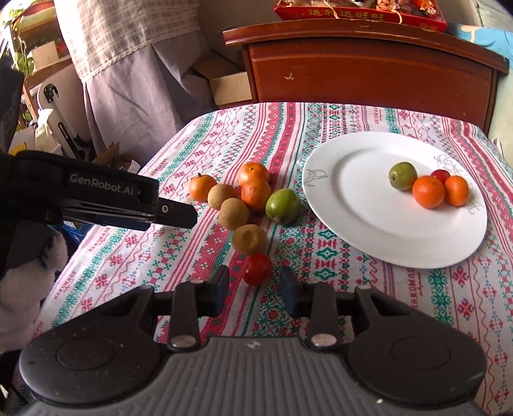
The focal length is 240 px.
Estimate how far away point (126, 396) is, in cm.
3.4
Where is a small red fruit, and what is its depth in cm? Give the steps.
Location: (257, 269)
Edge pixels: (255, 254), (258, 285)
Apparent span = √((258 − 255)² + (285 − 254)²) = 31 px
Physical span ≈ 2.3 cm
Distance = focal length × physical span / apparent span = 240 × 2.3 / 31 = 17.8 cm
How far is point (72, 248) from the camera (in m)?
0.493
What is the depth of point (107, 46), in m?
0.368
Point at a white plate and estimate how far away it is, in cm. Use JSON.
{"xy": [353, 205], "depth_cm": 20.6}
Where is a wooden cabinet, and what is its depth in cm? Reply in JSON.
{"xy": [369, 74], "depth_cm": 29.1}
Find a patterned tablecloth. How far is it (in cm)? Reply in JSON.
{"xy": [337, 256], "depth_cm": 17.5}
